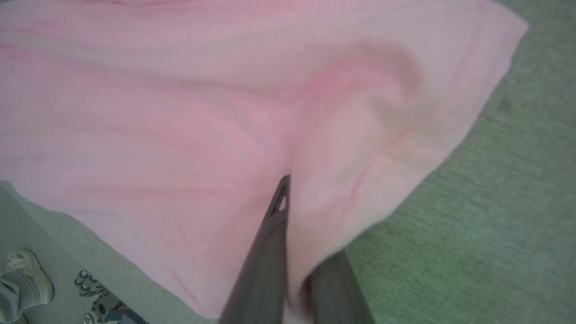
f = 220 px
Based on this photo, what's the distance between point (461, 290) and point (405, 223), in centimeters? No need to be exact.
3 centimeters
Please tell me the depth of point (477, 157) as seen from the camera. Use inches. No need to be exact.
3 inches
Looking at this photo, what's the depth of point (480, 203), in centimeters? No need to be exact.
8 centimeters
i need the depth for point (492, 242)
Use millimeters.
77 millimeters
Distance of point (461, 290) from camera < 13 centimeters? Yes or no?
yes
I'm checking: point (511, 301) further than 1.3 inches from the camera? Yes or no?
yes
